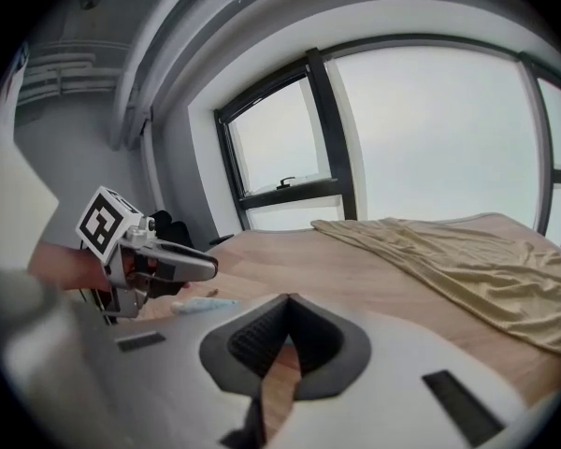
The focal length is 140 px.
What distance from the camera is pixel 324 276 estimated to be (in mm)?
317

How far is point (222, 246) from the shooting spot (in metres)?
0.71

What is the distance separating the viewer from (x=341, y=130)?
2.125 feet

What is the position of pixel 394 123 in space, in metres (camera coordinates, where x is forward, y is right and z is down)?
(0.557, 0.641, -0.579)

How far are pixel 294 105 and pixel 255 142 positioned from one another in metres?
0.41

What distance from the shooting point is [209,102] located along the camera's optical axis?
0.87m

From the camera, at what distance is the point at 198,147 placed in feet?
3.05

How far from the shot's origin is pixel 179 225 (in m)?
1.06

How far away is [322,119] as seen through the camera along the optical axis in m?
0.69

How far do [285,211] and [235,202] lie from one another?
47.2 centimetres

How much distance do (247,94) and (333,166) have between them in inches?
35.17

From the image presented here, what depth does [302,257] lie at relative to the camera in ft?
1.40

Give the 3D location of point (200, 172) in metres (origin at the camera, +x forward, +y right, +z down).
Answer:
(0.952, -0.604, -0.389)

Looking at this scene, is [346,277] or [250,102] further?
[250,102]

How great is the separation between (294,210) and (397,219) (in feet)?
2.30

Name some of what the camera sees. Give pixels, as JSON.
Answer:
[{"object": "umbrella", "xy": [204, 306]}]

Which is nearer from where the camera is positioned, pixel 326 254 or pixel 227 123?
pixel 326 254

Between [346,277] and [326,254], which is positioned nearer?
[346,277]
